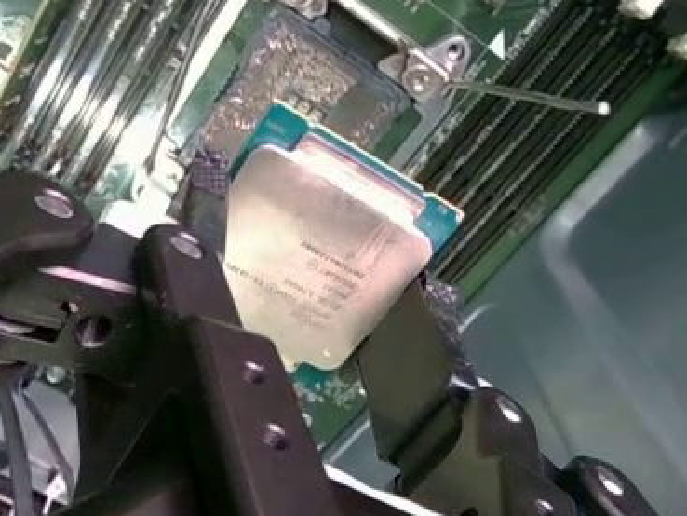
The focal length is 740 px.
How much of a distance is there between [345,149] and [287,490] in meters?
0.09

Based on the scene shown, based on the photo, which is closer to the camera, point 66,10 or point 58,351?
point 58,351

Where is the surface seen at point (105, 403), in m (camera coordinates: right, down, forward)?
(-0.034, 0.021, 0.103)

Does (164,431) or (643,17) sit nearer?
(164,431)

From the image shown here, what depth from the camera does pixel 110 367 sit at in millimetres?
104

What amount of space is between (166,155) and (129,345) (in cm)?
14.5

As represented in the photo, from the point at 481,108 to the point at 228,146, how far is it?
8.1 centimetres

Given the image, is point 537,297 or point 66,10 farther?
point 537,297

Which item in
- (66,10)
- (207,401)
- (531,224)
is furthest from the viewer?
(531,224)

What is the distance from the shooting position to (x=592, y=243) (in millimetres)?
244

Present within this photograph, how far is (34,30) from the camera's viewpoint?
200 mm

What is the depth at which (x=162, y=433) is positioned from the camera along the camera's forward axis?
0.09m

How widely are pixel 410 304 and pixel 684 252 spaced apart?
9.8 centimetres

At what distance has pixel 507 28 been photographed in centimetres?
23.3

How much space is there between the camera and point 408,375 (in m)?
0.14

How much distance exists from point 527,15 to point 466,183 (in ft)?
0.17

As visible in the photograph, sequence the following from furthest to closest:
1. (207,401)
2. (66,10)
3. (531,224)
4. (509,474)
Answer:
(531,224), (66,10), (509,474), (207,401)

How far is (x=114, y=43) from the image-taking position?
0.725 feet

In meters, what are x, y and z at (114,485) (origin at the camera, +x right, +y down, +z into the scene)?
(-0.023, 0.023, 0.070)

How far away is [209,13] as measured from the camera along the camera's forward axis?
0.728ft

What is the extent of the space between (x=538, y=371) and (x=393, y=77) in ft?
0.33

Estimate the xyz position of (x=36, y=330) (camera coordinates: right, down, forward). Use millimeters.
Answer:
(-43, 10, 99)

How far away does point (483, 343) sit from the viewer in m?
0.26
